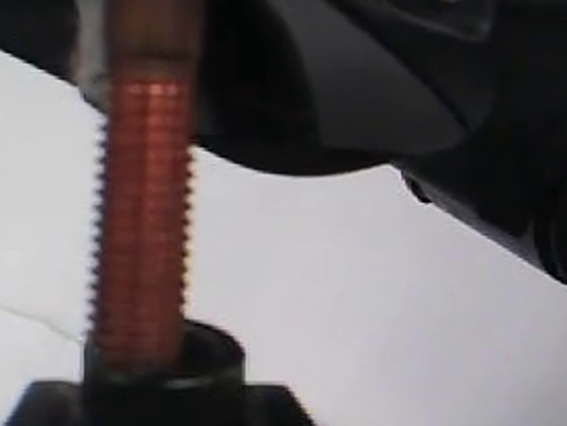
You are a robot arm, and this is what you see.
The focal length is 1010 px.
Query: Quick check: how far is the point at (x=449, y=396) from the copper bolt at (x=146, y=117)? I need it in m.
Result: 0.681 m
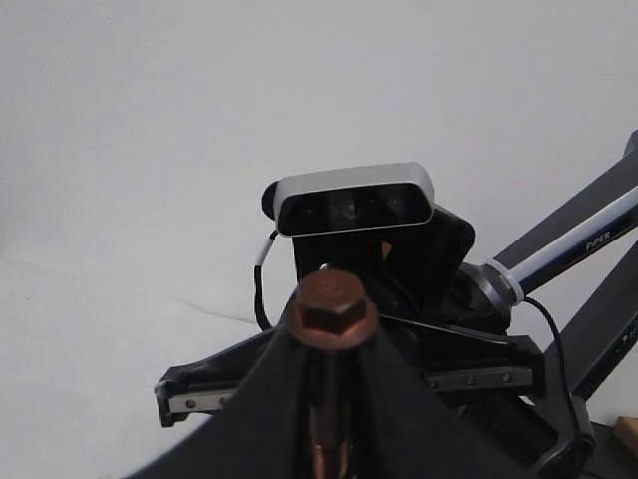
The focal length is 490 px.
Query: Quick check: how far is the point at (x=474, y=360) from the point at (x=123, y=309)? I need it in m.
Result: 0.535 m
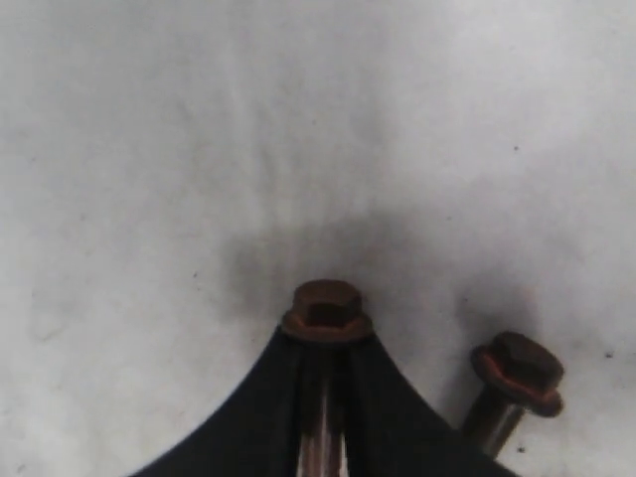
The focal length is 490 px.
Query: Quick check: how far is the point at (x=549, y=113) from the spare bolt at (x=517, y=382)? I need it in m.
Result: 0.061 m
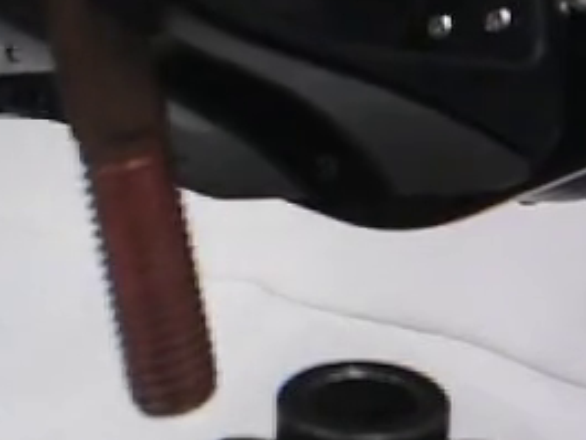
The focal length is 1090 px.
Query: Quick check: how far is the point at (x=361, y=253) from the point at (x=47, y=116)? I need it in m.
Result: 0.595 m
